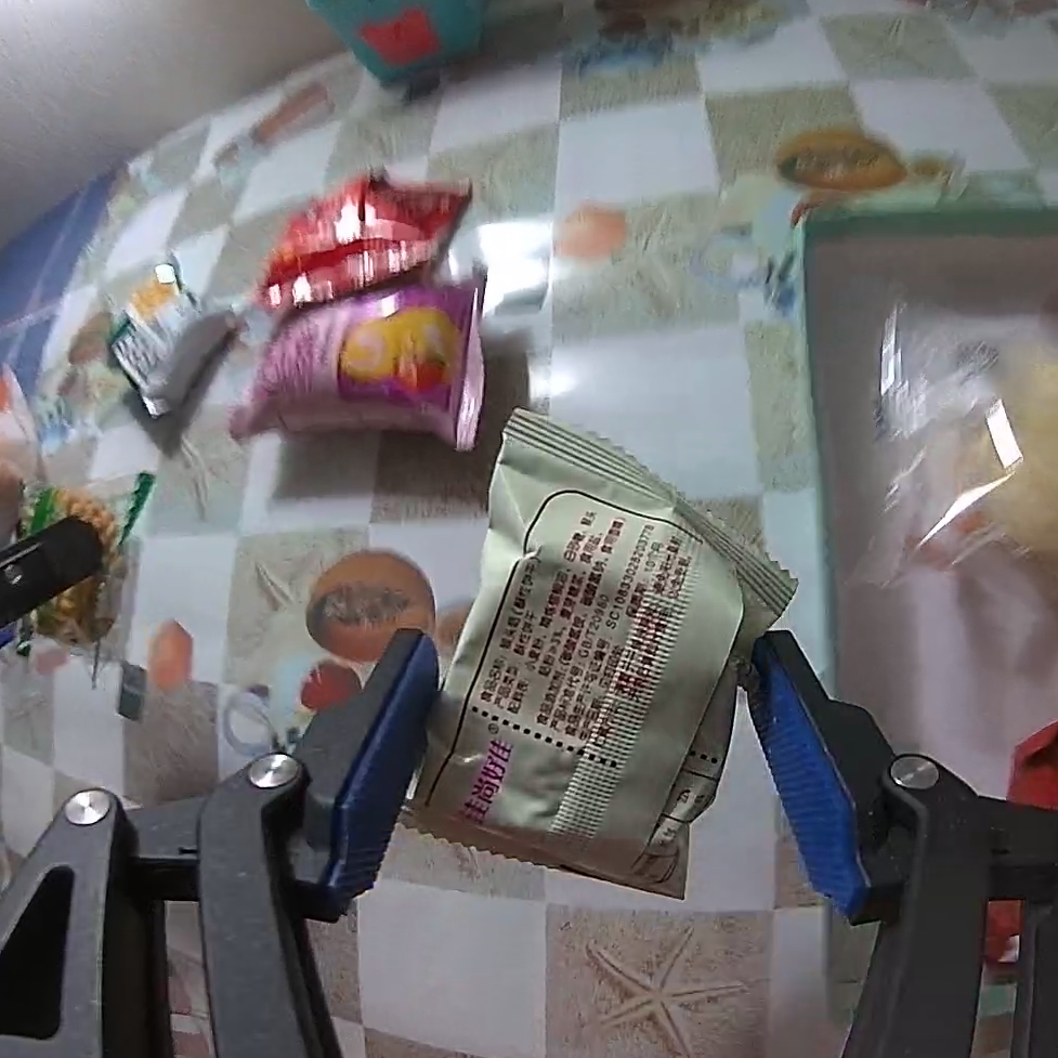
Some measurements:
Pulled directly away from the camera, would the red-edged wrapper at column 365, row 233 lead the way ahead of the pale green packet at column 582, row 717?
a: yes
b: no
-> a: yes
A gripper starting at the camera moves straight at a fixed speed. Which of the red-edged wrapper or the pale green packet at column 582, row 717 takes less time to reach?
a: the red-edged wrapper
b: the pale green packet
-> b: the pale green packet
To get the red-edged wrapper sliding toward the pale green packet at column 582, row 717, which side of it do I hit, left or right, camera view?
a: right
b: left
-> b: left
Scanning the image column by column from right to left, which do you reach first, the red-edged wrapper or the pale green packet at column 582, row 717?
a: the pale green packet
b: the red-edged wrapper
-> a: the pale green packet
